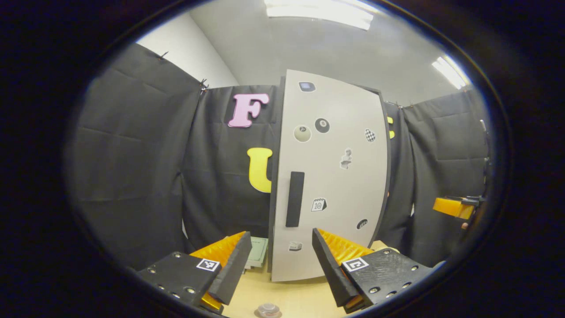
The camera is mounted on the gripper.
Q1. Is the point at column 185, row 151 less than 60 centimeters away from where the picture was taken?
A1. No

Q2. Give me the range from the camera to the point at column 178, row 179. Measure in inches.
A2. 33.0 inches

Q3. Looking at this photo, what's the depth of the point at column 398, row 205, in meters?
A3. 0.634 meters

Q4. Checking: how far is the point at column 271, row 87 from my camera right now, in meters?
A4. 1.049 meters

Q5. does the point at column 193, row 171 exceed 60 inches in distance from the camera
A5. No

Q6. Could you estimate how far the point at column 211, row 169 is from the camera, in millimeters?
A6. 928 millimeters

